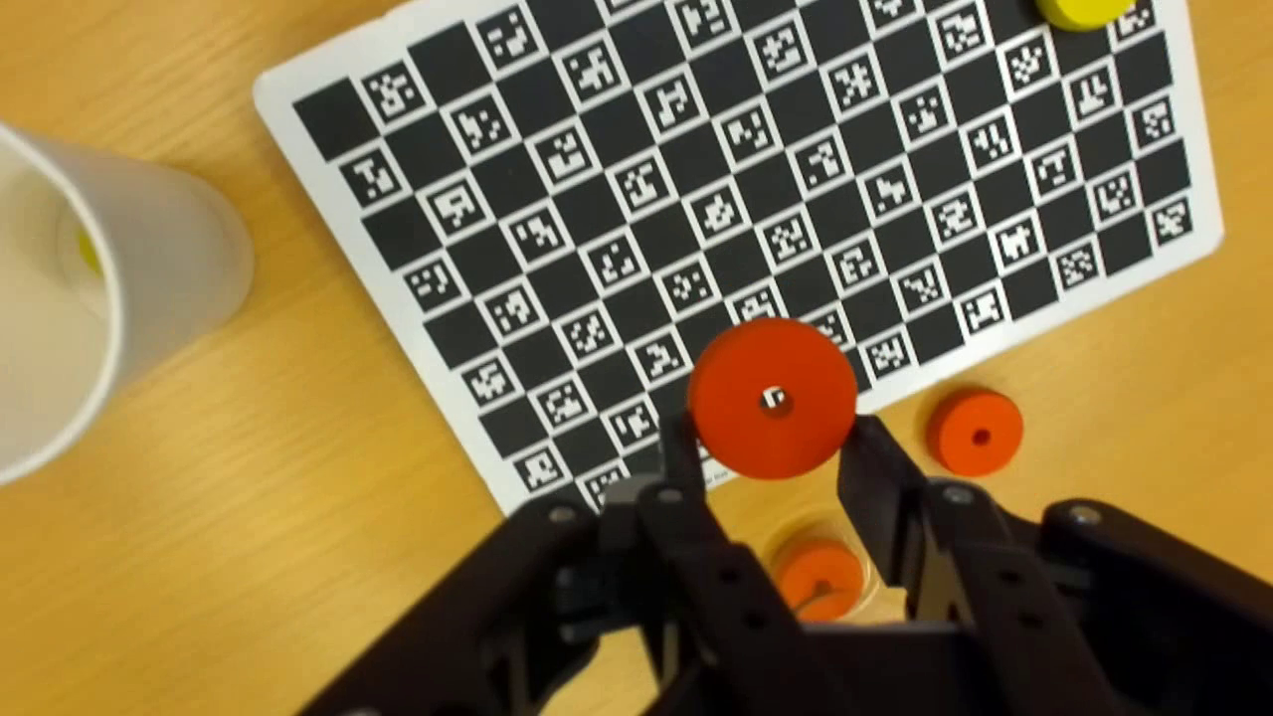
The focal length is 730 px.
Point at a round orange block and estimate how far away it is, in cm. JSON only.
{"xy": [772, 379], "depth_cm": 15.6}
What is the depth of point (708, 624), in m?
0.087
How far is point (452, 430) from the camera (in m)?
0.279
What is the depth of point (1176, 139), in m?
0.270
